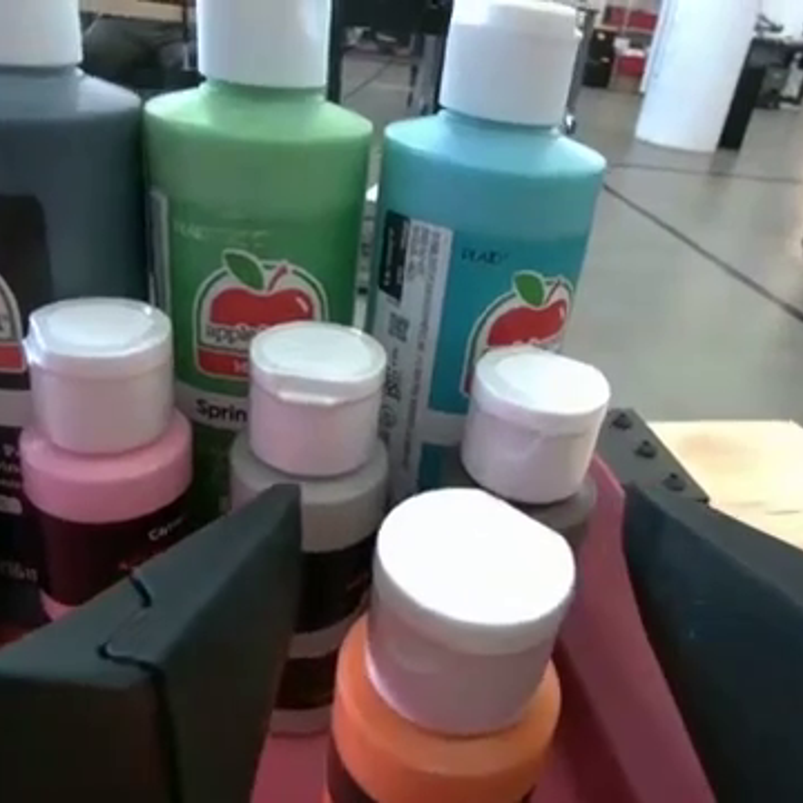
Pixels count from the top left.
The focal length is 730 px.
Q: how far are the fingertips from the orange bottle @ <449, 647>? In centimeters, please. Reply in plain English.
It's 2.6 centimeters.
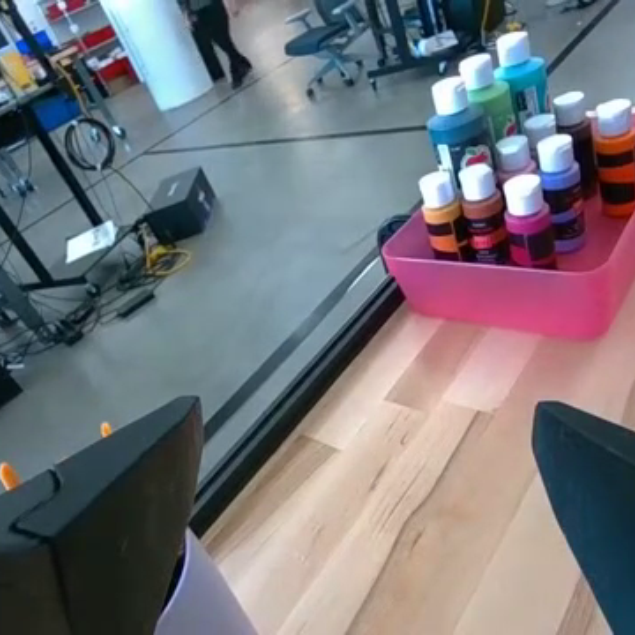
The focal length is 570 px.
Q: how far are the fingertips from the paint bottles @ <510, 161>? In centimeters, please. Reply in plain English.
It's 44.2 centimeters.
